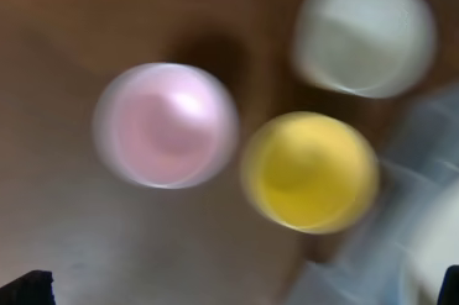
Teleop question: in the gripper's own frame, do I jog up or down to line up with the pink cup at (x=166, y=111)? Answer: Down.
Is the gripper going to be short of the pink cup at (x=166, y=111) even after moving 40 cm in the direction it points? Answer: No.
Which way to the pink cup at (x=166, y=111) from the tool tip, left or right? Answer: left
